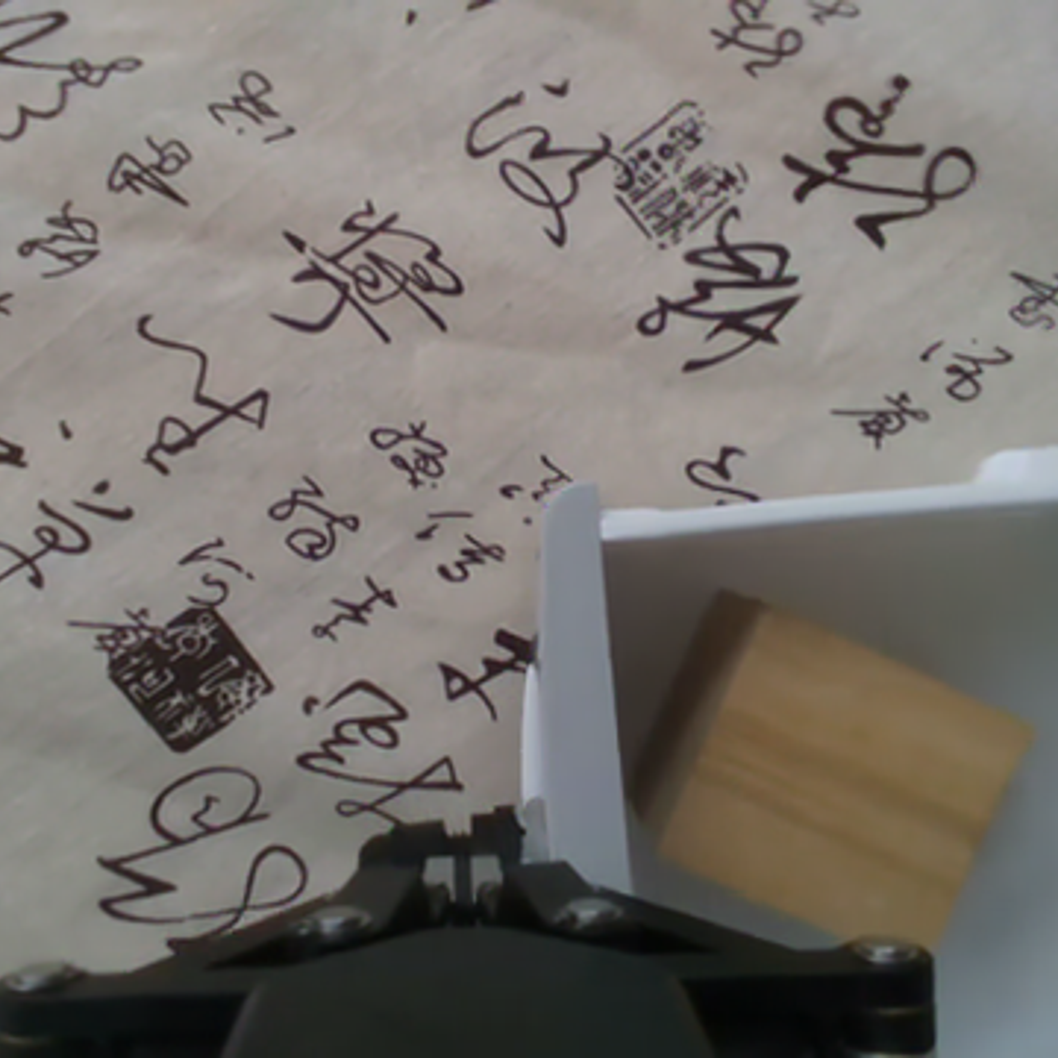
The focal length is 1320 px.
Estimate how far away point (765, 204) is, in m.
0.34
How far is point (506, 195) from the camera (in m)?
0.34
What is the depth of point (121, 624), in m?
0.33
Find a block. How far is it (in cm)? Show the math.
Location: (821, 765)
Edge pixels: (665, 707), (978, 850)
Apparent span = √((978 - 665)² + (850 - 707)²) = 344 px
Physical span ≈ 6.8 cm
Depth = focal length · physical span / apparent span = 1320 · 6.8 / 344 = 26.1 cm
